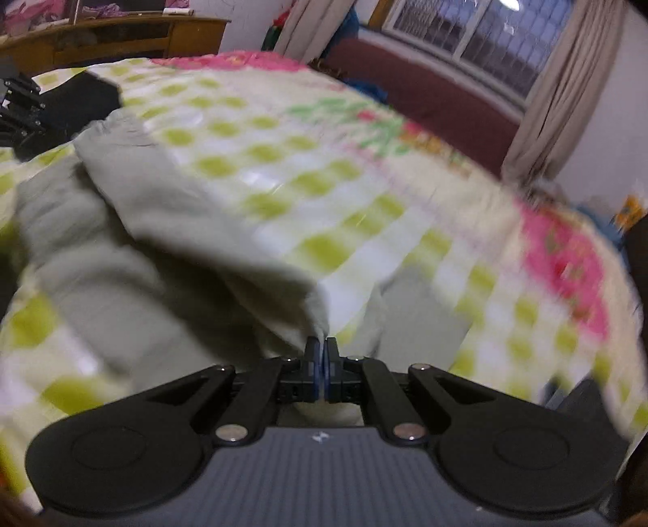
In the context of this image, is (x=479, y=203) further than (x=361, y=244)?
Yes

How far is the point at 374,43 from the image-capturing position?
6.284ft

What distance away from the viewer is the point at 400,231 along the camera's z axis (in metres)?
0.508

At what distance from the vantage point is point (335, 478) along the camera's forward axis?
44 millimetres

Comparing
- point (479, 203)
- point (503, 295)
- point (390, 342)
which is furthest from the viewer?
point (479, 203)

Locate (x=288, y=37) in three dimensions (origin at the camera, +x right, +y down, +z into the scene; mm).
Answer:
(-295, -2025, 1980)

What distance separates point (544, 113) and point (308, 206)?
203.9 cm

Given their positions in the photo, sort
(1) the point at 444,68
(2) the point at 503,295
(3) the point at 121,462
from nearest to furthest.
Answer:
(3) the point at 121,462, (2) the point at 503,295, (1) the point at 444,68

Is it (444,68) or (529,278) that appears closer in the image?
(529,278)

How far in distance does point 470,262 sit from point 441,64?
2.100 meters

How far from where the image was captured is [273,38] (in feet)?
6.762

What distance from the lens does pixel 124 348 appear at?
0.613 feet

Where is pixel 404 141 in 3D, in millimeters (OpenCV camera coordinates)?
(265, -429, 881)

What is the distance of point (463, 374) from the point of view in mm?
331

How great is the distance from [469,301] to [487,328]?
0.054 meters

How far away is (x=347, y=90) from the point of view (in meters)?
1.144

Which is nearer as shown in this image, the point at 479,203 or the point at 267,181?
the point at 267,181

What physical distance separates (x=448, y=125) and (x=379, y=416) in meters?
2.246

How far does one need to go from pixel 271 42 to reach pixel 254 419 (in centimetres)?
295.8

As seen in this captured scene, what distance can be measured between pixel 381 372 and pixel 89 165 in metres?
0.325

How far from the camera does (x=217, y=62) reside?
919 mm

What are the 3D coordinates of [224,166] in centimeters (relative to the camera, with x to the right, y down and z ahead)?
(-15.4, -17.0, 43.4)

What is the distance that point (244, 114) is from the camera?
0.599m
